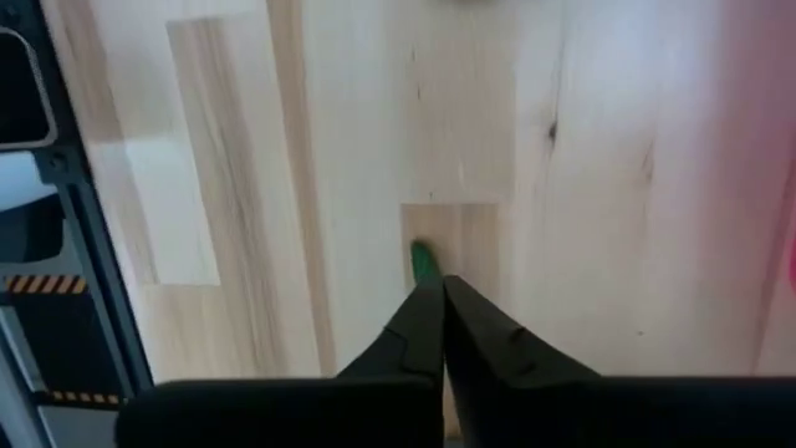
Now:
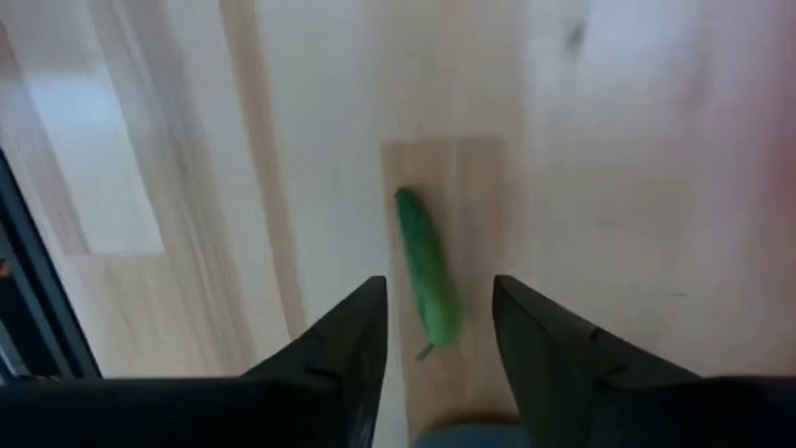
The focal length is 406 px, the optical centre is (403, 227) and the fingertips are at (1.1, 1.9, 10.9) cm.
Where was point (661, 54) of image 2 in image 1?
[619, 148]
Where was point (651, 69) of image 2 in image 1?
[612, 159]
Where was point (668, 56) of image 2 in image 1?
[625, 150]
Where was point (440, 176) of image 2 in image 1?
[447, 231]
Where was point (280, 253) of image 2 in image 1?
[316, 291]
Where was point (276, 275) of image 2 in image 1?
[312, 310]
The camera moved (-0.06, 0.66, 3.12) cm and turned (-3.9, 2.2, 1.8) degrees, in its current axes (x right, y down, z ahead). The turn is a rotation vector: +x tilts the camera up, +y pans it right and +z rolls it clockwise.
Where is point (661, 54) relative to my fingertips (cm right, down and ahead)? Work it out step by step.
In image 1: (619, 148)
Lens distortion: small
Corrected for the turn = (619, 148) rotated by (3.9, -2.2, -1.8) degrees = (600, 114)
Disparity in x = 600 - 661 = -61 px
Pixels from centre = 600 - 403 = 197 px
Depth = (focal length × move right - pixels from centre × move ahead) / disparity = (406 × (-0.06) - 197 × 3.12) / (-61) = (-24.36 - 614.64) / (-61) = -639 / (-61) = 10.5 cm
Right of the camera = (x - centre x) × depth / focal length = (661 - 403) × 10.5 / 406 = 6.7 cm
Down from the camera = (y - centre y) × depth / focal length = (54 - 227) × 10.5 / 406 = -4.5 cm
Offset = (right, down, depth) - fingertips = (6.7, -4.5, 10.5) - (1.1, 1.9, 10.9) = (5.6, -6.4, -0.4) cm
If I closed now, would that point be between the fingertips? no
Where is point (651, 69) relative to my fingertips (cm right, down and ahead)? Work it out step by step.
In image 1: (612, 159)
Lens distortion: small
Corrected for the turn = (612, 159) rotated by (3.9, -2.2, -1.8) degrees = (593, 125)
Disparity in x = 593 - 651 = -58 px
Pixels from centre = 593 - 403 = 190 px
Depth = (focal length × move right - pixels from centre × move ahead) / disparity = (406 × (-0.06) - 190 × 3.12) / (-58) = (-24.36 - 592.8) / (-58) = -617.16 / (-58) = 10.6 cm
Right of the camera = (x - centre x) × depth / focal length = (651 - 403) × 10.6 / 406 = 6.5 cm
Down from the camera = (y - centre y) × depth / focal length = (69 - 227) × 10.6 / 406 = -4.1 cm
Offset = (right, down, depth) - fingertips = (6.5, -4.1, 10.6) - (1.1, 1.9, 10.9) = (5.4, -6.0, -0.3) cm
If I closed now, would that point be between the fingertips? no
